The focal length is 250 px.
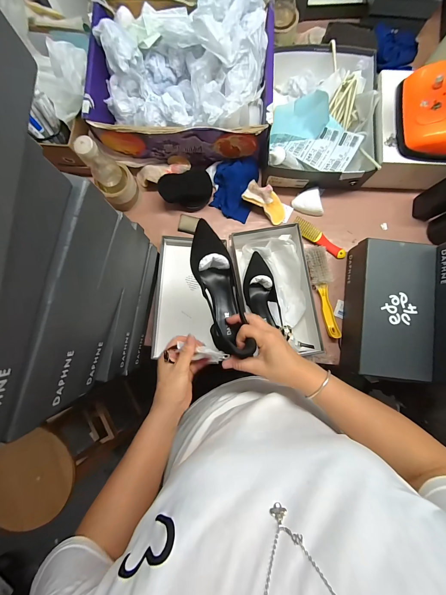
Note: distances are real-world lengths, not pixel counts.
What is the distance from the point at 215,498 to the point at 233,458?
1.78 inches

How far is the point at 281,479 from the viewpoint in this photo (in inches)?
9.29

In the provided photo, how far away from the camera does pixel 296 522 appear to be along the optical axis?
200mm

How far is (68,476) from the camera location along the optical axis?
2.289 ft

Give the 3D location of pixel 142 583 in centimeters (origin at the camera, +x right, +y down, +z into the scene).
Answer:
(-5.6, 20.1, 17.7)

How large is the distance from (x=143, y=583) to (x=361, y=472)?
19.4 centimetres

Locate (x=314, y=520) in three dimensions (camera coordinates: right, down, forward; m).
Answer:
(0.072, 0.175, 0.199)

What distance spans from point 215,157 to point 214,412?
59.0cm

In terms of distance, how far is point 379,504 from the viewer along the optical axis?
20.3 centimetres

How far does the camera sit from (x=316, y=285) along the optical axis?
63.3cm

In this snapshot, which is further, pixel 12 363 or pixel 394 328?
pixel 394 328

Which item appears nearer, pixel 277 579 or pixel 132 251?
pixel 277 579

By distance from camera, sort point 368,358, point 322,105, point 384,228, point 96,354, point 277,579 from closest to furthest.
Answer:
point 277,579
point 96,354
point 368,358
point 322,105
point 384,228

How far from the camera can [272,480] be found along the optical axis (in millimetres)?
236

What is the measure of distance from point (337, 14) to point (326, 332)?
0.88 m

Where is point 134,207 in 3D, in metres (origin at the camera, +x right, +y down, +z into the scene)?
(-0.234, -0.237, 0.666)

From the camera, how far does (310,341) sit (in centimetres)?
63.1

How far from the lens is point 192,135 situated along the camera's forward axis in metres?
0.56

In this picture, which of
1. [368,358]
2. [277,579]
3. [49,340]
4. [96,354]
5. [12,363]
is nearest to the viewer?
[277,579]

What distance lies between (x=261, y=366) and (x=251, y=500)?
0.571 feet

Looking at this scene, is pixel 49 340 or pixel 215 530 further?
pixel 49 340

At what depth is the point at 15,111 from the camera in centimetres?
17.9

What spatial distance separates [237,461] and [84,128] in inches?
29.10
